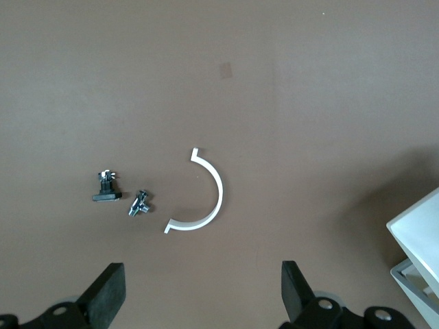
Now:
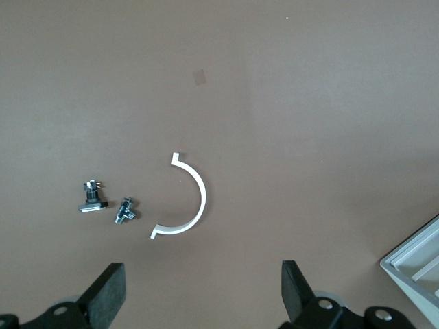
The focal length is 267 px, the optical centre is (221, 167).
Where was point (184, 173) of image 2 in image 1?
[203, 169]
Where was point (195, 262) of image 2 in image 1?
[207, 258]
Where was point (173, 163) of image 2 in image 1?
[192, 159]
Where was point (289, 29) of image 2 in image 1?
[324, 26]
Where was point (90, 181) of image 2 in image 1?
[105, 171]
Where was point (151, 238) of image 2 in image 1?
[165, 232]
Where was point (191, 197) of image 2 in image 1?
[208, 194]
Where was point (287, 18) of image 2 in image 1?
[323, 14]
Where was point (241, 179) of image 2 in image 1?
[260, 179]
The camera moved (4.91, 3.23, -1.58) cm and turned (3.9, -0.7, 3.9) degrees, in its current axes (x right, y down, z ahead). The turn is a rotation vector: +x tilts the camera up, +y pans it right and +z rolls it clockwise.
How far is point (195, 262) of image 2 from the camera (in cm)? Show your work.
Same point in image 1: (207, 258)
Lens distortion: small
Corrected for the turn = (207, 258) rotated by (-3.9, 0.7, -3.9) degrees = (217, 279)
Parallax in x = 217 - 195 = 22 px
Pixels from centre = 217 - 221 = -4 px
Depth = (focal length * move right - pixels from centre * move ahead) / parallax = (267 * 4.91 - (-4) * (-1.58)) / 22 = (1310.97 - 6.32) / 22 = 1304.65 / 22 = 59.3 cm
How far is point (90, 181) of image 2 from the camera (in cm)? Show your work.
Same point in image 1: (105, 171)
Lens distortion: small
Corrected for the turn = (105, 171) rotated by (-3.9, 0.7, -3.9) degrees = (110, 197)
Parallax in x = 110 - 90 = 20 px
Pixels from centre = 110 - 221 = -111 px
Depth = (focal length * move right - pixels from centre * move ahead) / parallax = (267 * 4.91 - (-111) * (-1.58)) / 20 = (1310.97 - 175.38) / 20 = 1135.59 / 20 = 56.8 cm
